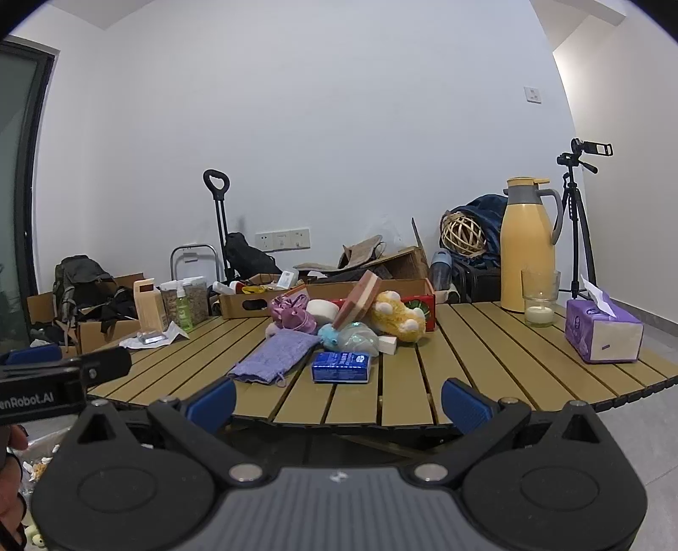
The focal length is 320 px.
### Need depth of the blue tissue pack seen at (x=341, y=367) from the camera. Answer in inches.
15.9 in.

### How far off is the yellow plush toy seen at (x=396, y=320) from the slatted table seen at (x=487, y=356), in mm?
156 mm.

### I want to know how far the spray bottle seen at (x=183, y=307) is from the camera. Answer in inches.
29.6 in.

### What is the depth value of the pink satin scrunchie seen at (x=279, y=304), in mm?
574 mm.

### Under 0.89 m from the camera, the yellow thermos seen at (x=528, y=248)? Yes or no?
Yes.

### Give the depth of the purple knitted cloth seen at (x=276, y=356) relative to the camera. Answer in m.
0.451 m.

